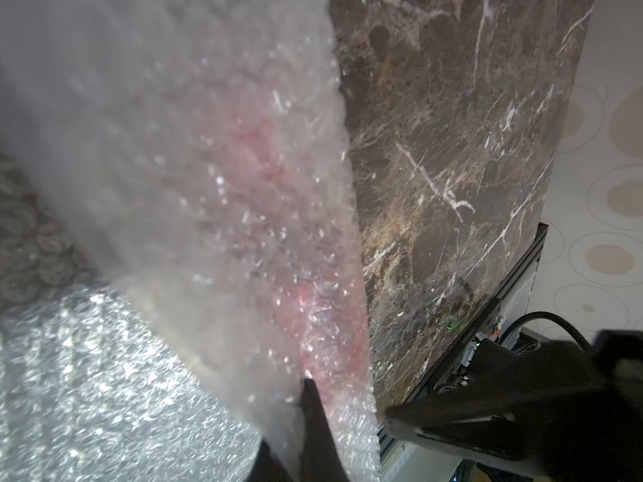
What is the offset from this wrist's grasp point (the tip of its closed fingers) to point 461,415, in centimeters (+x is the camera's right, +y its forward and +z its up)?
(6.6, 2.2, -1.7)

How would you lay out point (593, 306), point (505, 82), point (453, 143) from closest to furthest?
point (453, 143) → point (505, 82) → point (593, 306)

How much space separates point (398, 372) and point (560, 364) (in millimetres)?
213

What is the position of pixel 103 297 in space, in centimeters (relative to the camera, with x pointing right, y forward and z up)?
(-8.6, 9.7, -2.1)

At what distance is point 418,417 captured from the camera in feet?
0.393

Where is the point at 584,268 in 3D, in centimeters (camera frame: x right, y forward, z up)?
(50.1, 57.5, -5.0)

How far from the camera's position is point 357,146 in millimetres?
167

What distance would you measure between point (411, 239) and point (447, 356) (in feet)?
0.790

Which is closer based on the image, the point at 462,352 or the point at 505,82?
the point at 505,82

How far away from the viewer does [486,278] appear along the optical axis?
0.422 metres

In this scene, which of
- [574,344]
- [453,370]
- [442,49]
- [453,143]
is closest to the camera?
[574,344]

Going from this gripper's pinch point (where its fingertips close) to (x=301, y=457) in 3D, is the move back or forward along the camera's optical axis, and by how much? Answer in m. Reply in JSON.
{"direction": "back", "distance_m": 0.030}

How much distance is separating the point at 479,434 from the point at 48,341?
0.610ft

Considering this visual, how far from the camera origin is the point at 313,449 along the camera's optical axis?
0.065m

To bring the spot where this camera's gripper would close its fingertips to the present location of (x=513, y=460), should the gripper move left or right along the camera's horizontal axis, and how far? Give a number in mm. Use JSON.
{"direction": "right", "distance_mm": 97}

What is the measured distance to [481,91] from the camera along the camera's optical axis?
9.82 inches

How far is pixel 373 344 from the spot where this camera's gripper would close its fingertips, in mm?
170

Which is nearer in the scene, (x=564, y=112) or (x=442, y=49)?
(x=442, y=49)

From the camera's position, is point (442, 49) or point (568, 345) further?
point (442, 49)

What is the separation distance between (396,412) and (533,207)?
0.480 metres

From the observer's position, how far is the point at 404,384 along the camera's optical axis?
332mm

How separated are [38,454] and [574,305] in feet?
2.699

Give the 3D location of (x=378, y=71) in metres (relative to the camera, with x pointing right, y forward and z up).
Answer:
(0.032, 0.162, 0.093)

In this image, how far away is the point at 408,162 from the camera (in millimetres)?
208

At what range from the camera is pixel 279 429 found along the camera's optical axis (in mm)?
70

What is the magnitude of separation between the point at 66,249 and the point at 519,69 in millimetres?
383

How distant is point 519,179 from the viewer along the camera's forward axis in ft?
1.266
